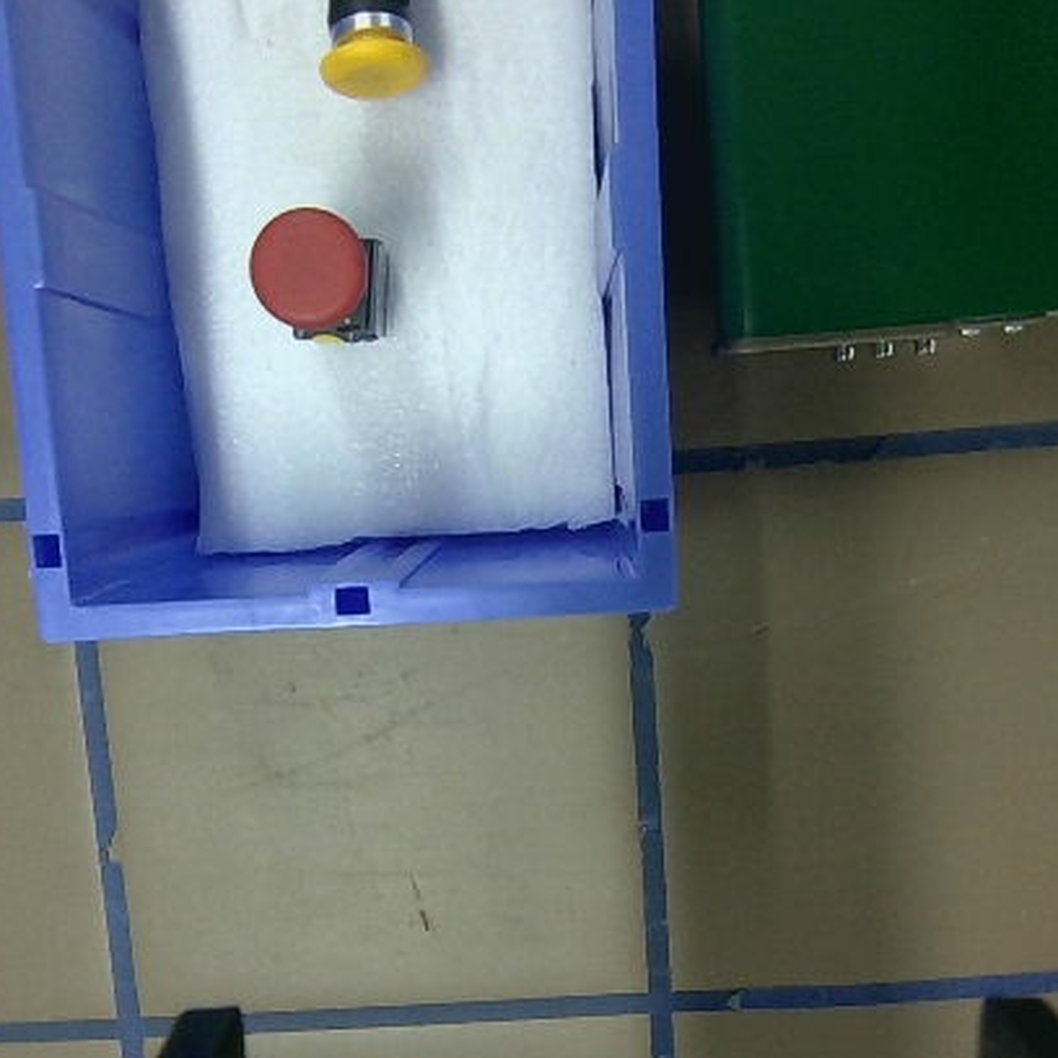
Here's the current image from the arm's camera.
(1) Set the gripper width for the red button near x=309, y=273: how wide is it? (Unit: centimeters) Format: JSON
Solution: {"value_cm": 3.8}
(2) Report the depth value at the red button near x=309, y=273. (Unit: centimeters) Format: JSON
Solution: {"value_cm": 39.7}
